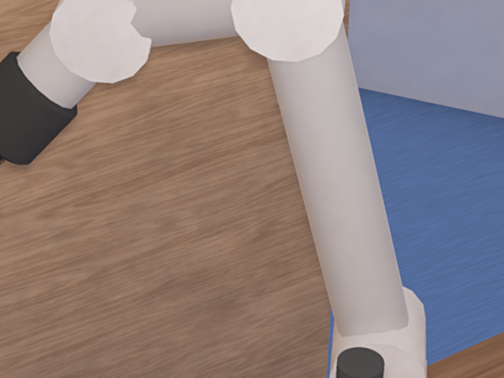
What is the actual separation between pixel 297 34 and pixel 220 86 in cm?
48.3

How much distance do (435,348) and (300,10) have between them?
1703 millimetres

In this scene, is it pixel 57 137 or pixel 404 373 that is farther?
pixel 57 137

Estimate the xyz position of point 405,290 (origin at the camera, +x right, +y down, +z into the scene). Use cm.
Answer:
(11.9, 7.8, 108.1)

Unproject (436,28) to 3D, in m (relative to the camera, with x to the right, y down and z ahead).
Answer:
(0.419, -0.364, 3.170)

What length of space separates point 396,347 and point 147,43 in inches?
11.21

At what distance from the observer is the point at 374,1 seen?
3.197 m

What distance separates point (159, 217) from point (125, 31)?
1.524 ft

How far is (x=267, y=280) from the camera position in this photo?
5.059ft

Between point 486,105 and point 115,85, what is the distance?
6.687 ft

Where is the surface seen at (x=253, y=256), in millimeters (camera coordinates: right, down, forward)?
(2, 73, 1511)

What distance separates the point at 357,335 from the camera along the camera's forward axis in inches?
40.64

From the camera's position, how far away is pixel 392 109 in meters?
3.243

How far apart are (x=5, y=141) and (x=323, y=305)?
692mm

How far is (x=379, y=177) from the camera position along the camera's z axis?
9.811 feet

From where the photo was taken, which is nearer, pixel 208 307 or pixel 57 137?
pixel 57 137

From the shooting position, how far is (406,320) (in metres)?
1.043

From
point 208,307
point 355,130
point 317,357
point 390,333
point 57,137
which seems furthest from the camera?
point 317,357

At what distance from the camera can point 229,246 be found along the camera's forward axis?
1.482 meters

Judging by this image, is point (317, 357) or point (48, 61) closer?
point (48, 61)

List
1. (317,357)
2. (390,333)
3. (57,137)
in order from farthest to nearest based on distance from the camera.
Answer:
(317,357)
(57,137)
(390,333)

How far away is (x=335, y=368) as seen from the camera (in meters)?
1.034

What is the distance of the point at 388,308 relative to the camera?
1022 mm
